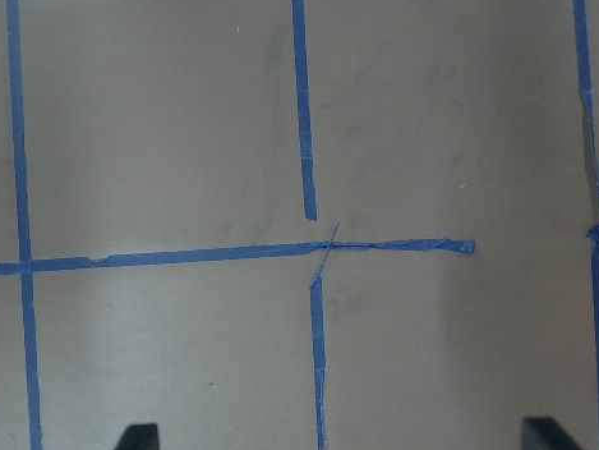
The point at x=552, y=364 is how far from the camera (centimetres)? Tell me briefly.
Answer: It's 50.6 cm away.
How far off is the point at x=183, y=297 from whoever took this picture (centimetres)? Tell me briefly.
Answer: 50.6 cm from the camera.
Kindly provide the distance between the point at x=401, y=59 and the point at x=392, y=324. (Unit: centimetres) Tell me briefly.
Answer: Around 22.4 cm, point to point.
The point at x=554, y=136 — depth (centimetres)? Tell me briefly.
Answer: It's about 50.3 cm away.
How far off is the point at x=392, y=324 from whoever took this picture (centimetres)? Tell me briefly.
Answer: Roughly 50.6 cm.
Report the depth value at the point at x=303, y=233. (Unit: centimetres) Tell me briefly.
Answer: The depth is 50.5 cm.
I'd like the distance from the camera to the point at x=401, y=59. (Unit: centimetres) Tell me briefly.
Answer: Estimated at 50.2 cm.
The point at x=574, y=298 — depth (centimetres)? Tell me briefly.
Answer: About 50.5 cm.
